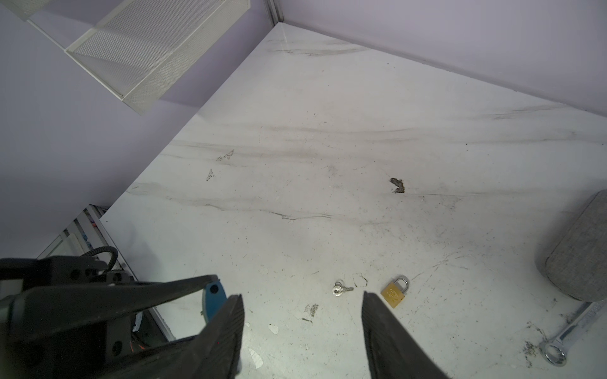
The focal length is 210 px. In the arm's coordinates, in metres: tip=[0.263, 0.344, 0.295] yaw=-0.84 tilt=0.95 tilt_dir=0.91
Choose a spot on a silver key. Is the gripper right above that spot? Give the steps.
Silver key: pixel (338, 290)
Going straight down, the gripper lands at: (340, 297)
Gap right in the picture ≈ -0.002 m
Gap up in the picture ≈ 0.011 m
Picture right, in the arm's axes = (cos(yaw), sin(yaw)) = (cos(-0.84), sin(-0.84)) = (0.667, -0.745)
Picture up, in the arm's axes = (-sin(yaw), cos(yaw)) = (0.745, 0.667)
Move = gap right · picture right + gap up · picture up = -0.002 · (0.667, -0.745) + 0.011 · (0.745, 0.667) = (0.007, 0.009) m
Goal = tip + move = (0.263, 0.344) + (0.007, 0.009) = (0.270, 0.353) m
Distance to move = √(0.007² + 0.009²) = 0.011 m
Lined up (within 0.02 m)? 0.011 < 0.02, so yes
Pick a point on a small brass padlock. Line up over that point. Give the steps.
Small brass padlock: pixel (393, 292)
Going straight down, the gripper lands at: (340, 297)
Gap right in the picture ≈ 0.079 m
Gap up in the picture ≈ 0.006 m
Picture right, in the arm's axes = (cos(yaw), sin(yaw)) = (cos(-0.84), sin(-0.84)) = (0.667, -0.745)
Picture up, in the arm's axes = (-sin(yaw), cos(yaw)) = (0.745, 0.667)
Move = gap right · picture right + gap up · picture up = 0.079 · (0.667, -0.745) + 0.006 · (0.745, 0.667) = (0.057, -0.055) m
Goal = tip + move = (0.263, 0.344) + (0.057, -0.055) = (0.320, 0.289) m
Distance to move = √(0.057² + (-0.055)²) = 0.079 m
Already lined up (within 0.02 m)? 0.079 ≥ 0.02, so no
